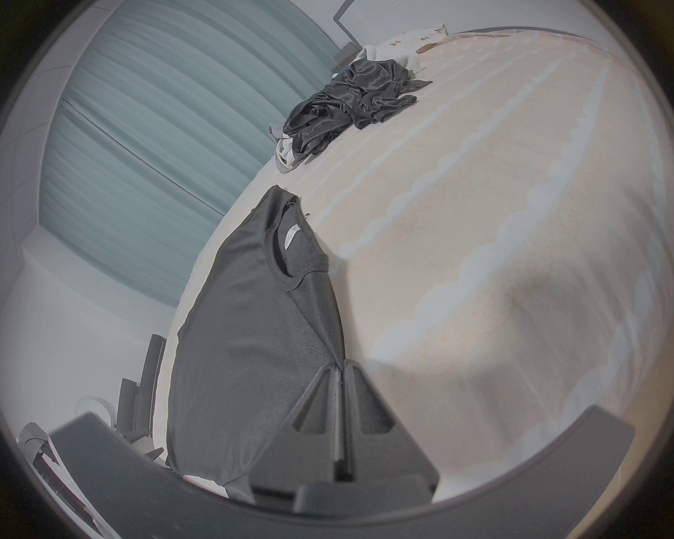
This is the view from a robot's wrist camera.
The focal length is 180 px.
How far back from the lens is point x=224, y=392 in cm? Roughly is fine.
Answer:
16 cm.
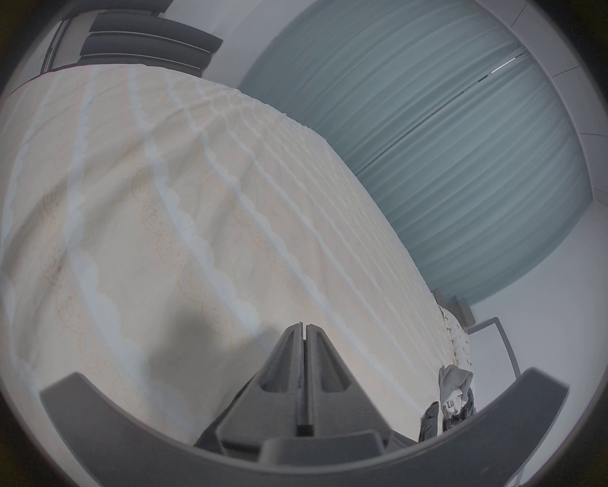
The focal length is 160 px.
How far back from the lens is point x=179, y=113 in cm? Roughly is fine.
Answer:
16 cm.
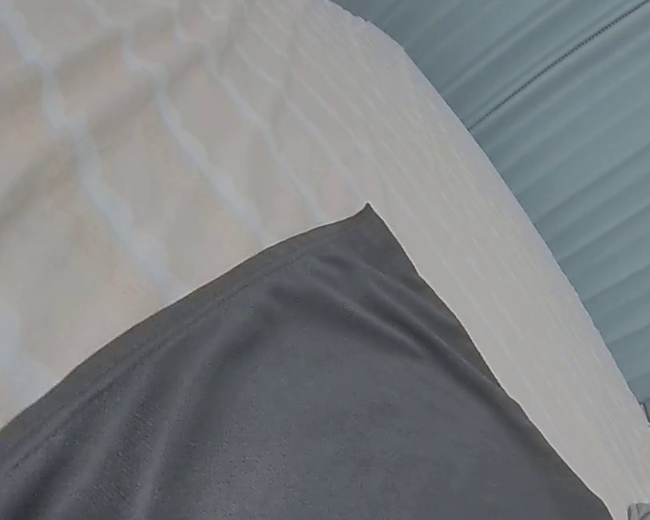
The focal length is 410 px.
How far back from the lens is point x=371, y=334 in cm? Roughly is fine.
Answer:
26 cm.
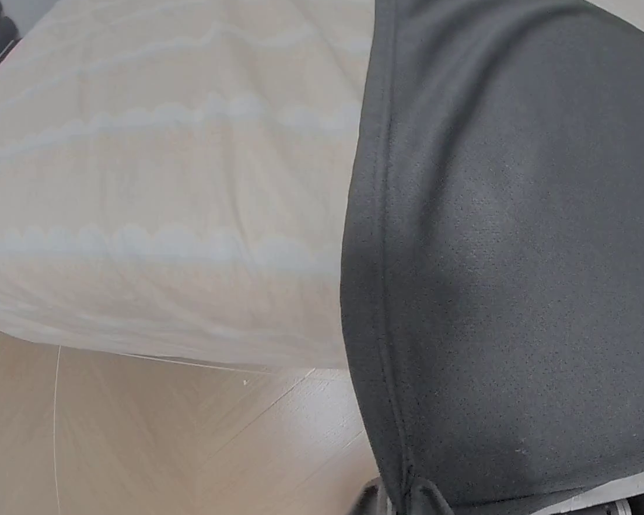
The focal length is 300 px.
How far back from the lens is point x=249, y=389 in cm? Roughly is fine.
Answer:
53 cm.
